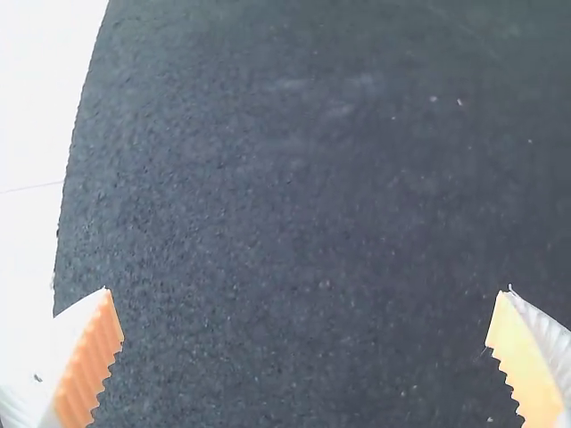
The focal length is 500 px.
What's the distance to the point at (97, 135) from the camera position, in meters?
0.357 meters, roughly.
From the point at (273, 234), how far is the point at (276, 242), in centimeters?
Close to 0.6 centimeters.
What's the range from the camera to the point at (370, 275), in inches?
Roughly 12.0 inches.
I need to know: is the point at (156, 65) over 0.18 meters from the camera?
Yes.
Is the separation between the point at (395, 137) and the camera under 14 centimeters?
No.
